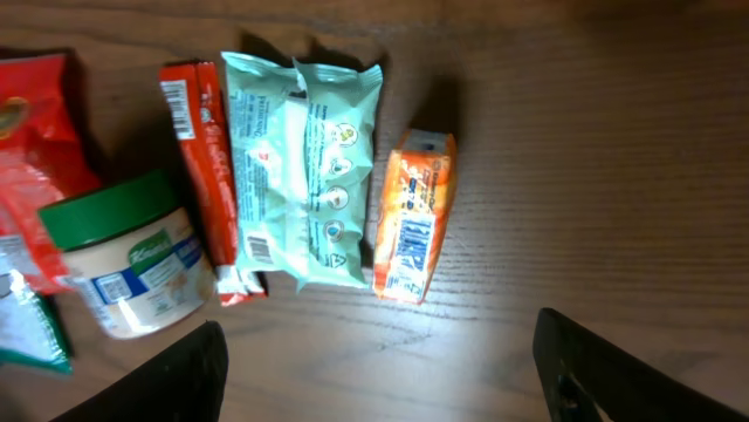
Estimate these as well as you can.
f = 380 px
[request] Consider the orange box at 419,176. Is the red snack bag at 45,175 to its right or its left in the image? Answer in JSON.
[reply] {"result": "left"}
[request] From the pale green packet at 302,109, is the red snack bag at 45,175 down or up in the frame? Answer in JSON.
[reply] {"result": "down"}
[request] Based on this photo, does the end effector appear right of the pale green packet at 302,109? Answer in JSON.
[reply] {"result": true}
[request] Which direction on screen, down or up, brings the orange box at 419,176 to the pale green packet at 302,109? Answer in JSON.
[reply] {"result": "up"}
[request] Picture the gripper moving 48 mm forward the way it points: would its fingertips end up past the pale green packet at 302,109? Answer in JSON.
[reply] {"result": false}
